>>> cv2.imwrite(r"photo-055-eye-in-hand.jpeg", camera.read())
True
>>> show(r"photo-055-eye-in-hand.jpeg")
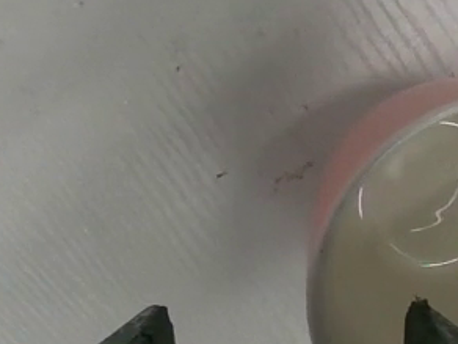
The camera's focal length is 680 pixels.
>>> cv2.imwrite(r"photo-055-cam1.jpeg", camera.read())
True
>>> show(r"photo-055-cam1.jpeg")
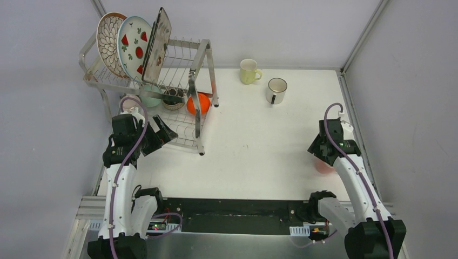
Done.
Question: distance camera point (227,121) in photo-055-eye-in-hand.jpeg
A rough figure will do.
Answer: About 0.23 m.

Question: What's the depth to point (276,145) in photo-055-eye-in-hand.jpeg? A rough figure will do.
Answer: It's 0.23 m away.

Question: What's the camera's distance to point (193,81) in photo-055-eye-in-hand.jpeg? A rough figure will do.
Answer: Looks like 0.23 m.

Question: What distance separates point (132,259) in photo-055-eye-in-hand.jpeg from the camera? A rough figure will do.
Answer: About 0.24 m from the camera.

